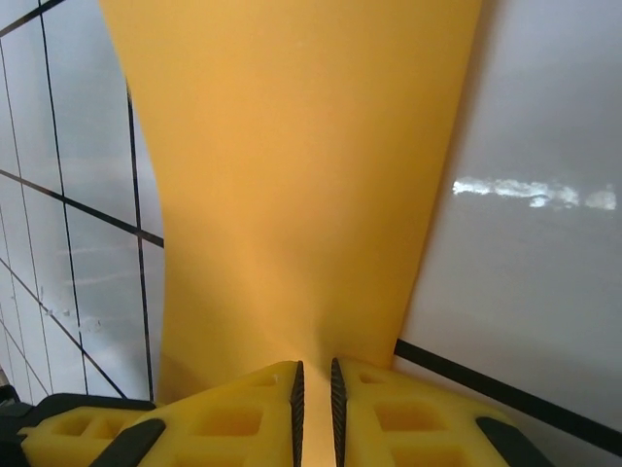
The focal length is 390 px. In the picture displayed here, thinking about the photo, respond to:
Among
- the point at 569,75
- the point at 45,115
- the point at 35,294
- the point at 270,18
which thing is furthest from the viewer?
the point at 35,294

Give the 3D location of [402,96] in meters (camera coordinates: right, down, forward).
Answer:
(0.018, -0.027, 0.074)

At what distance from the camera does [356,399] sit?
0.069 metres

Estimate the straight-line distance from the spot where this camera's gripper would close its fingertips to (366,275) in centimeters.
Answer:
2.8

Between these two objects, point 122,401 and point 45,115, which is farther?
point 45,115

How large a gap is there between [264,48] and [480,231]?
0.067m

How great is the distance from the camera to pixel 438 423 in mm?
66

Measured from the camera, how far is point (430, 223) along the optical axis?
0.074 meters

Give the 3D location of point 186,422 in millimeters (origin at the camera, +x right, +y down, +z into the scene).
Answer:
(-21, 31, 63)

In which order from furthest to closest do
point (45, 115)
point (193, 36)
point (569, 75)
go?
point (45, 115), point (193, 36), point (569, 75)

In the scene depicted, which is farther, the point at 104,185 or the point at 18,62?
the point at 18,62

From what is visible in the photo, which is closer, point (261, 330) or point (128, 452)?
point (128, 452)

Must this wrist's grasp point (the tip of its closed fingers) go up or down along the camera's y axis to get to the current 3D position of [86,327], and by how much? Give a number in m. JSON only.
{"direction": "down", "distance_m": 0.021}

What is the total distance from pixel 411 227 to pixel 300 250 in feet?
0.106

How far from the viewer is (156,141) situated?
0.138 meters

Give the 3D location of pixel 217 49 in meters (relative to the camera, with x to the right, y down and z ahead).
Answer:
(-0.026, -0.052, 0.106)

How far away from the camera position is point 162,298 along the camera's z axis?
6.18 inches

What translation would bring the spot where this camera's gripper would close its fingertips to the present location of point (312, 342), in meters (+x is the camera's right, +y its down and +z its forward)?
(-0.002, -0.006, 0.010)

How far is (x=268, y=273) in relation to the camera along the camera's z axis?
11.0 centimetres

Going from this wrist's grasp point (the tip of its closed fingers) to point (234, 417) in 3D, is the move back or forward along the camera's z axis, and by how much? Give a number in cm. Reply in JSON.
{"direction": "back", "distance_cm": 2.3}

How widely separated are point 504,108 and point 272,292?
7.4cm

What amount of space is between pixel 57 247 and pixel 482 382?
26.9cm

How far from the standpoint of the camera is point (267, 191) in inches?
4.08

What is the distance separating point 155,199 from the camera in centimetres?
14.7

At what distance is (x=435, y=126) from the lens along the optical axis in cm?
7.0

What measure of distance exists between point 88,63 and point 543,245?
190mm
